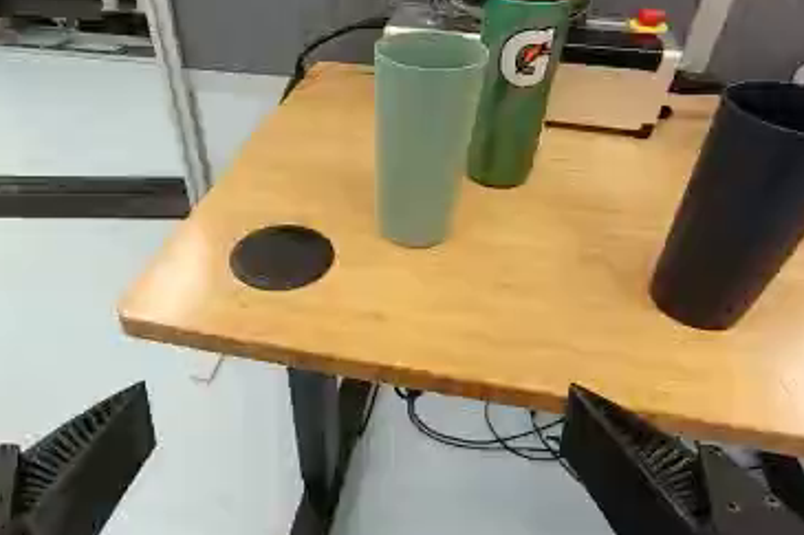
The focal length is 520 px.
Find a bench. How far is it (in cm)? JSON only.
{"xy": [516, 309], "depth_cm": 42.2}
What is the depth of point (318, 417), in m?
0.812
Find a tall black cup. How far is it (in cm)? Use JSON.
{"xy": [763, 199], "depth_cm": 32.5}
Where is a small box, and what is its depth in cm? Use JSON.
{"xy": [604, 91], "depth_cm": 63.1}
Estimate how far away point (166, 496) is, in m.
1.015
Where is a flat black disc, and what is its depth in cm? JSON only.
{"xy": [285, 258], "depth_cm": 46.9}
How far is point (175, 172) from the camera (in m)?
1.929
